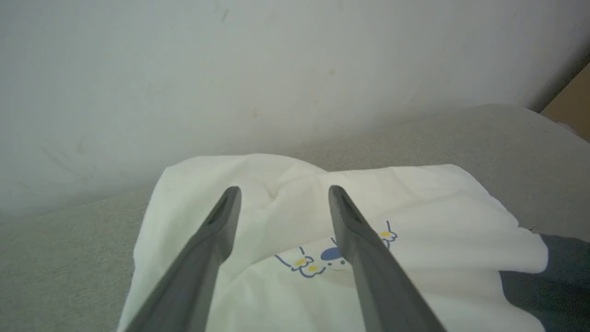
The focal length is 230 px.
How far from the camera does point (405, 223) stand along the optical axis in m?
0.19

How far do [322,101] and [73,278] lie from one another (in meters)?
0.35

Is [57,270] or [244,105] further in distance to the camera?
[244,105]

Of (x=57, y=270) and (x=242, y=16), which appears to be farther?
(x=242, y=16)

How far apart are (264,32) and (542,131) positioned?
0.50m

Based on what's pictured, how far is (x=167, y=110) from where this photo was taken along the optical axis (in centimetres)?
29.2

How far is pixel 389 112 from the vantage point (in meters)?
0.45

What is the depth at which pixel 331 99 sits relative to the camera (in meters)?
0.37

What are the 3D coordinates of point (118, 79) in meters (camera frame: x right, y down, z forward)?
(-0.194, -0.092, 0.246)

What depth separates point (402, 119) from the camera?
477 mm

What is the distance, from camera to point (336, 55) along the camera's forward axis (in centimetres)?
31.8

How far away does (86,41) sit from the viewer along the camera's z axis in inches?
8.32

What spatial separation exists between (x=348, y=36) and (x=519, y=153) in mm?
299

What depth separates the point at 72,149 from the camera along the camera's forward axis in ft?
0.93

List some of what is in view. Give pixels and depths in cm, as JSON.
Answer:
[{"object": "white cloth", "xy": [414, 208], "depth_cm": 20.4}]

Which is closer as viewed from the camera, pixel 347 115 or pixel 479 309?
pixel 479 309

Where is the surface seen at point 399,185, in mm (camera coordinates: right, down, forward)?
(107, 23, 227)

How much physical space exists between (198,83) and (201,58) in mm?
33
